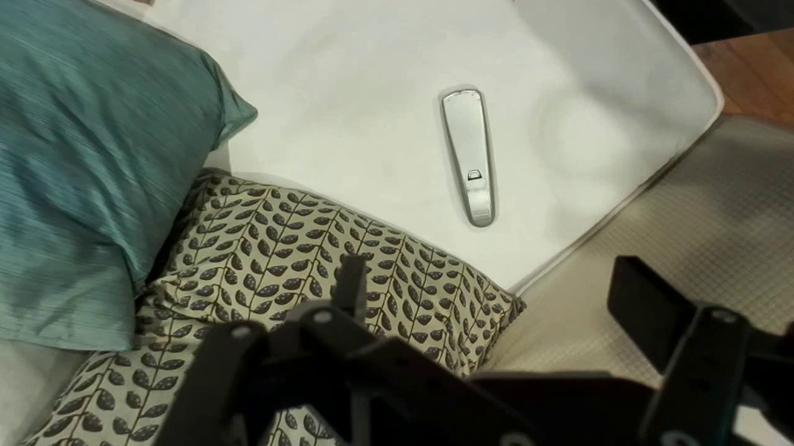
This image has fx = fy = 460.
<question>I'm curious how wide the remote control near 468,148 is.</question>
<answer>Just about 4.5 centimetres.</answer>
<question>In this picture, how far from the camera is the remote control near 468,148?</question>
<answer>About 54.1 centimetres.</answer>
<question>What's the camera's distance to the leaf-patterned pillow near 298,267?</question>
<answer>Close to 49.3 centimetres.</answer>
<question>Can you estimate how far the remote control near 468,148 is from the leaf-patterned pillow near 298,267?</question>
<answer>About 24.0 centimetres.</answer>
